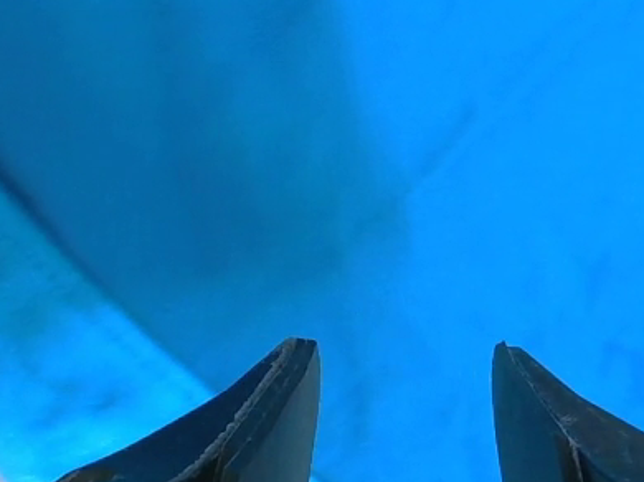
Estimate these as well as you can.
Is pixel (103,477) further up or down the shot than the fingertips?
Down.
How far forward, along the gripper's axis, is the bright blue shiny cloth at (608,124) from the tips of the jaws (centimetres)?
8.7 centimetres.
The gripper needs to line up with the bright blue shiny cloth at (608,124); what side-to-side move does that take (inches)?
2.6 inches to the right.
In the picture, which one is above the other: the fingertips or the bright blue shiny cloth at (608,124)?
The bright blue shiny cloth at (608,124).
